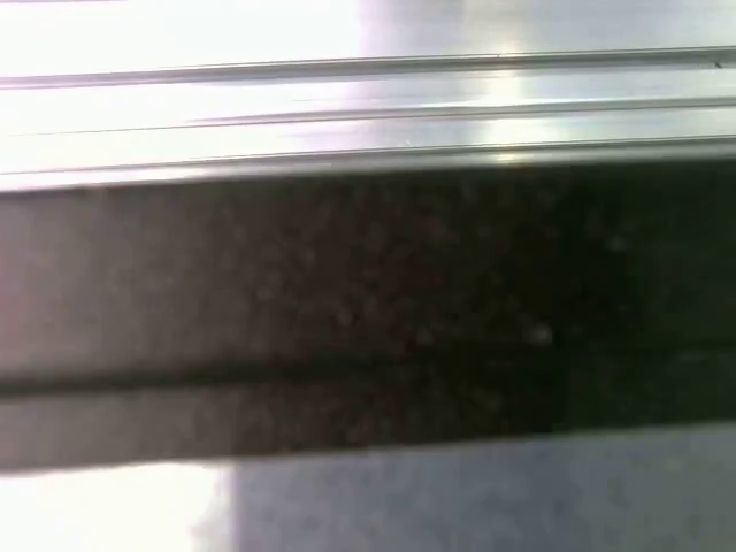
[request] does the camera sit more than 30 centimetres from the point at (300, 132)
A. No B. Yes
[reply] A
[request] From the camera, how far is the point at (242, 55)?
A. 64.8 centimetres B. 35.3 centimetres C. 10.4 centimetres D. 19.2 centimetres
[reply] D
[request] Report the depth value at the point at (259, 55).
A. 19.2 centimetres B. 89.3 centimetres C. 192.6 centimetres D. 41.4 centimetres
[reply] A
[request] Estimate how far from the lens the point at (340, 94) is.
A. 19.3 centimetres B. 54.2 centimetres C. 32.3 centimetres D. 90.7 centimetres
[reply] A
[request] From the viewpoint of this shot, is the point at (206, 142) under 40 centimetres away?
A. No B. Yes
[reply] B
